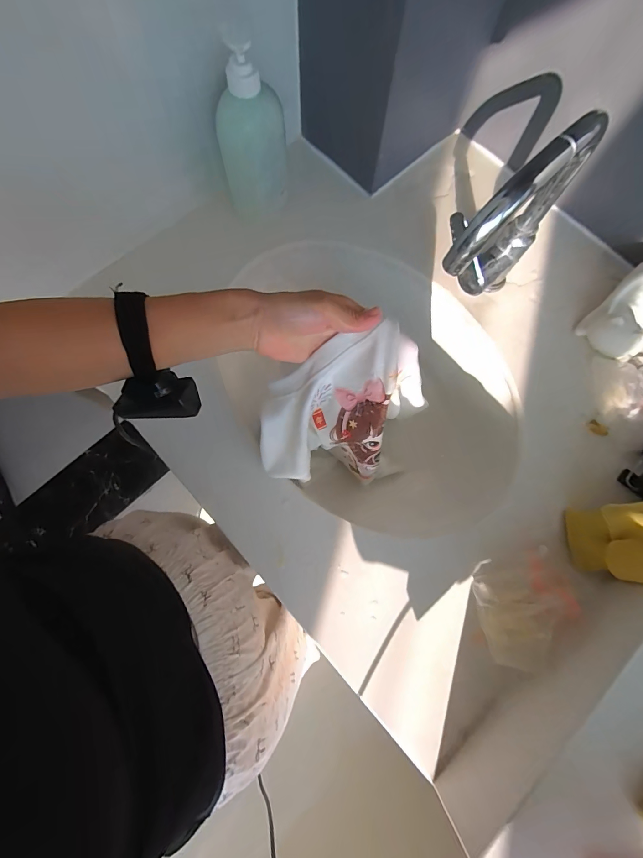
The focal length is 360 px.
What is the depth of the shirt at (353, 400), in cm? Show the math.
Endpoints: (263, 403), (426, 403)
Real span ≈ 18.9 cm
Apparent span = 426 - 263 = 163 px
Depth = focal length × real span / apparent span = 360 × 18.9 / 163 = 41.7 cm
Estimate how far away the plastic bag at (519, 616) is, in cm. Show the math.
Endpoints: (487, 560), (528, 671)
Real span ≈ 13.7 cm
Apparent span = √((528 - 487)² + (671 - 560)²) = 118 px
Depth = focal length × real span / apparent span = 360 × 13.7 / 118 = 41.8 cm
